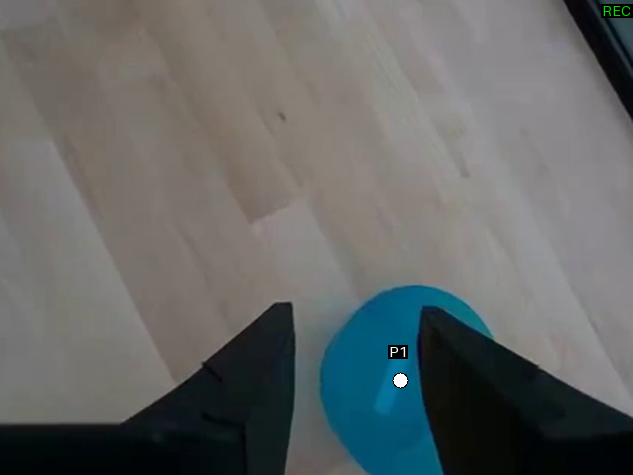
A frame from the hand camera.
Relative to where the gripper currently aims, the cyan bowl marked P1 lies 5 cm right and 15 cm down.
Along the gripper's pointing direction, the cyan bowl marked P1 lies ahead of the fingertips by 19 cm.
